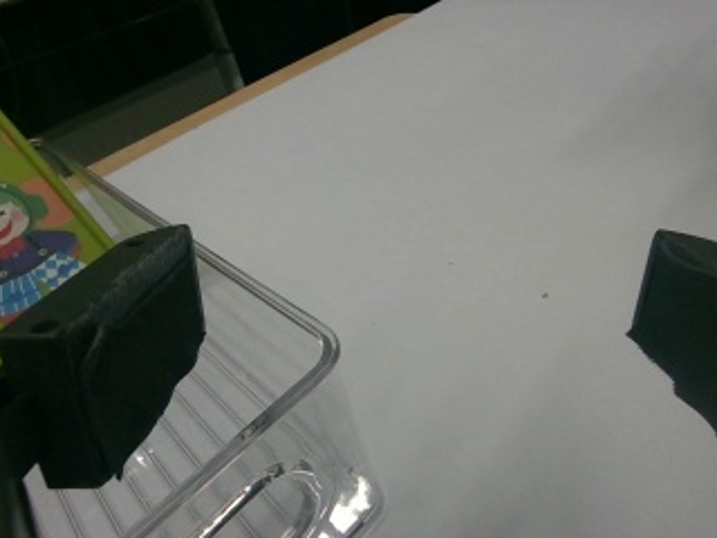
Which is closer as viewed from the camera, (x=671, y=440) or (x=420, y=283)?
(x=671, y=440)

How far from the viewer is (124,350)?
0.07 metres

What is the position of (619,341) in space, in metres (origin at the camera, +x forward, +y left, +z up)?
(0.180, -0.100, -0.028)

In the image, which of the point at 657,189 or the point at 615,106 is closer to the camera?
the point at 657,189

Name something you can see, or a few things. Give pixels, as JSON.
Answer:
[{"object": "clear tray", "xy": [278, 431]}]

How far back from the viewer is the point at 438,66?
44.8 cm

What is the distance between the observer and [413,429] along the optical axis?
171 mm

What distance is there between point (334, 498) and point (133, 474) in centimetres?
7.9

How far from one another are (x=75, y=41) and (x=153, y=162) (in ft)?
4.80

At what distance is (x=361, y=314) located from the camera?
0.22 meters

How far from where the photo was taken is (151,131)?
1.75 metres

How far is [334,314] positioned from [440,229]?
76 millimetres

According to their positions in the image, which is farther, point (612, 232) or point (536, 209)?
point (536, 209)

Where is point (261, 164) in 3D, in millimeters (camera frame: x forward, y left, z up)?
(361, 71, 76)

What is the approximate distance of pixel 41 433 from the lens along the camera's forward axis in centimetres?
6.5

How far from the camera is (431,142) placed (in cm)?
33.4

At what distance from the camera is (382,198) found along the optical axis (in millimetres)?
291

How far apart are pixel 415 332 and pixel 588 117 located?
21.4 cm
